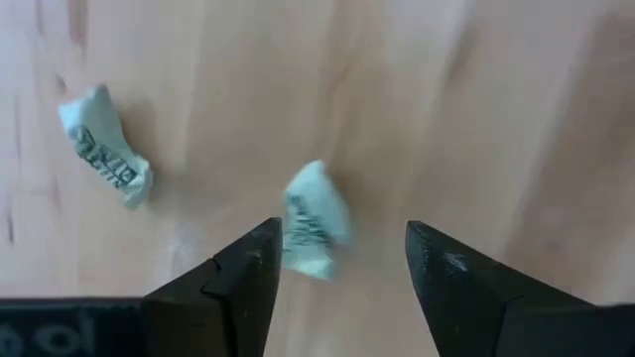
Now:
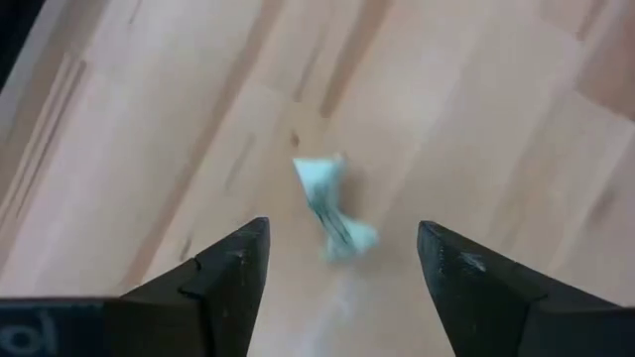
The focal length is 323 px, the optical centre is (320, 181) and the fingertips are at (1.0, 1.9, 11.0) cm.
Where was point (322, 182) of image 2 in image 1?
[76, 125]
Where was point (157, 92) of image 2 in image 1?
out of view
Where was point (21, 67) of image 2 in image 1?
out of view
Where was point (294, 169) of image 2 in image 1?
[59, 118]
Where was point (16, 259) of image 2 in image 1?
out of view
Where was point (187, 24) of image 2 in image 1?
out of view
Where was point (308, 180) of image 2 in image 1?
[67, 127]
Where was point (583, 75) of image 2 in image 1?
out of view
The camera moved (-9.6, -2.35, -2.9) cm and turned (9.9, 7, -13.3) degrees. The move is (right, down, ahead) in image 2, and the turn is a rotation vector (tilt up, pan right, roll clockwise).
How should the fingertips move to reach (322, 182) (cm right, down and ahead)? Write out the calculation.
Match in image 1: (76, 125)
Lens distortion: small
Without the rotation = (76, 125) rotated by (-9.9, -7, 13.3) degrees = (32, 115)
Shift in x = 32 - 322 = -290 px
Pixels from centre = 32 - 320 = -288 px
Depth = (focal length * move right - pixels from centre * move ahead) / shift = (323 * (-9.6) - (-288) * (-2.9)) / (-290) = (-3100.8 - 835.2) / (-290) = -3936 / (-290) = 13.6 cm
Right of the camera = (x - centre x) * depth / focal length = (322 - 320) * 13.6 / 323 = 0.1 cm
Down from the camera = (y - centre y) * depth / focal length = (182 - 181) * 13.6 / 323 = 0.0 cm
From the fingertips = (right, down, depth) - fingertips = (0.1, 0.0, 13.6) - (1.0, 1.9, 11.0) = (-0.9, -1.9, 2.6) cm
Would closing now pinch that exact spot? no
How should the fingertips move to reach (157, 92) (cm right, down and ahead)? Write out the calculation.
Match in image 1: out of view, so can't triangulate
Depth ~ 14.6 cm
Right of the camera = (x - centre x) * depth / focal length = (157 - 320) * 14.6 / 323 = -7.4 cm
Down from the camera = (y - centre y) * depth / focal length = (92 - 181) * 14.6 / 323 = -4.0 cm
From the fingertips = (right, down, depth) - fingertips = (-7.4, -4.0, 14.6) - (1.0, 1.9, 11.0) = (-8.4, -5.9, 3.6) cm
Would closing now pinch that exact spot? no
